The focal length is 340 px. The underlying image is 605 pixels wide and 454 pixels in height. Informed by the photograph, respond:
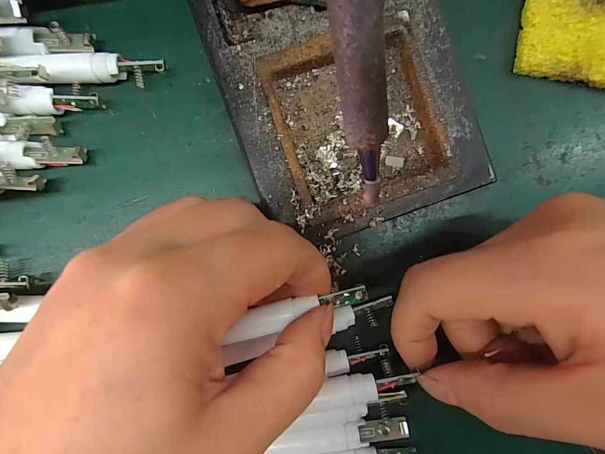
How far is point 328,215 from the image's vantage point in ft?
0.480

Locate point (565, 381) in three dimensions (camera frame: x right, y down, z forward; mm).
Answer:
(74, 43, 96)

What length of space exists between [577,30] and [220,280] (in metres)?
0.194

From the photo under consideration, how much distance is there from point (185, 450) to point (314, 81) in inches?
5.72

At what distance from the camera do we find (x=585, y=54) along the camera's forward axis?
6.35 inches

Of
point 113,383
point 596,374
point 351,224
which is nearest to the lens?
point 113,383

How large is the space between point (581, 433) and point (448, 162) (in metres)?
0.103

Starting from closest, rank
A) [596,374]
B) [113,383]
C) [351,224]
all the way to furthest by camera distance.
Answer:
[113,383], [596,374], [351,224]

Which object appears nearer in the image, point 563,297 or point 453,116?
point 563,297

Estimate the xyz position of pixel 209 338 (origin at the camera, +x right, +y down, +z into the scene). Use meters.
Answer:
(-0.022, 0.026, 0.080)

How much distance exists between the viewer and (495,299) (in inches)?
3.91

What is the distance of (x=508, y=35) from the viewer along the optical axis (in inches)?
6.55

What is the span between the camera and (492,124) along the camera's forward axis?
6.47 inches

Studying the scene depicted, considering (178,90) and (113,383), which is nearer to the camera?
(113,383)

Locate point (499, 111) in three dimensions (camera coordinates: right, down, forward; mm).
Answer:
(93, -54, 165)

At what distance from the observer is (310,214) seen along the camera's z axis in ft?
0.475

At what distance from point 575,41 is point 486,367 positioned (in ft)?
0.501

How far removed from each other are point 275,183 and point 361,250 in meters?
0.050

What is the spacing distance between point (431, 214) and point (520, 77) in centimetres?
7.7

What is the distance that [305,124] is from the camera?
0.157 meters

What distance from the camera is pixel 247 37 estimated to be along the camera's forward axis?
14.6cm

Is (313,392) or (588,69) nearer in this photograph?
(313,392)

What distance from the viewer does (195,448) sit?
0.078 meters
